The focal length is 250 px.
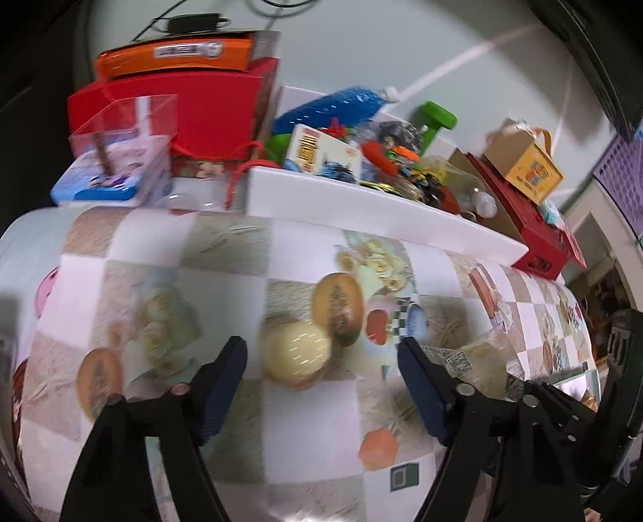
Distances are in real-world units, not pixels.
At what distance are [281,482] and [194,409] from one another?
0.09 metres

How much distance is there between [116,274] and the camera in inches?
5.03

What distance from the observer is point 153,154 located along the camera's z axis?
20.7 cm

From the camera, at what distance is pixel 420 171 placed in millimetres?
389

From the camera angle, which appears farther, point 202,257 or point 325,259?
point 325,259

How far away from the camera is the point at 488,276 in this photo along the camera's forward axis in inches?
9.88

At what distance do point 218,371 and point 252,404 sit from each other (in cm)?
6.1

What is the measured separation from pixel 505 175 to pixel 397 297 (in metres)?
0.48

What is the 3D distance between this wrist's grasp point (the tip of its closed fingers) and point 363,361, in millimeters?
48

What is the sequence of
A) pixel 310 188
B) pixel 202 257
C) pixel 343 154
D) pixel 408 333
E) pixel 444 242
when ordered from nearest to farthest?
1. pixel 202 257
2. pixel 408 333
3. pixel 310 188
4. pixel 444 242
5. pixel 343 154

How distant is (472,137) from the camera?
16.89 inches

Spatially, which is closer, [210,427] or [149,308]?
[210,427]

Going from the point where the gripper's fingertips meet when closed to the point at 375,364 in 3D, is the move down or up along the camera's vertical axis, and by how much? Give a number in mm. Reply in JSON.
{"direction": "down", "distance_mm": 27}

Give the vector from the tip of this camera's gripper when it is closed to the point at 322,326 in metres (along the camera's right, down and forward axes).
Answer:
(0.002, -0.002, 0.031)

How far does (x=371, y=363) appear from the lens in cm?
16.1

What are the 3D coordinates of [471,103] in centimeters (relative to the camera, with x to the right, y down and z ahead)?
(32.4, -37.2, 35.8)

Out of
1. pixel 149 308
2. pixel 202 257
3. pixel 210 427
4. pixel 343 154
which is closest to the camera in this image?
pixel 210 427

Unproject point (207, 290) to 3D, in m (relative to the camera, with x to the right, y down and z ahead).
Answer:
(-0.072, 0.009, 0.146)

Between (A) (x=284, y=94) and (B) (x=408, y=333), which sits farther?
(A) (x=284, y=94)

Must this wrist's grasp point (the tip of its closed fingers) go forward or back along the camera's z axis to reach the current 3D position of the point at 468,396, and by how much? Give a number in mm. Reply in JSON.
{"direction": "back", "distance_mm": 62}

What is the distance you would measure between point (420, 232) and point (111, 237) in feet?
0.93

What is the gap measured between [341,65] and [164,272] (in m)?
0.45

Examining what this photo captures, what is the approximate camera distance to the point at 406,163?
1.243 feet

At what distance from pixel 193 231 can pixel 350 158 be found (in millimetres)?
229

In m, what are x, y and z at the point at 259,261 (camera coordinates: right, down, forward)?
(-0.041, -0.010, 0.166)

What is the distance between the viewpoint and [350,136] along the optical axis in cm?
35.1

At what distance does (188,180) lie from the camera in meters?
0.30
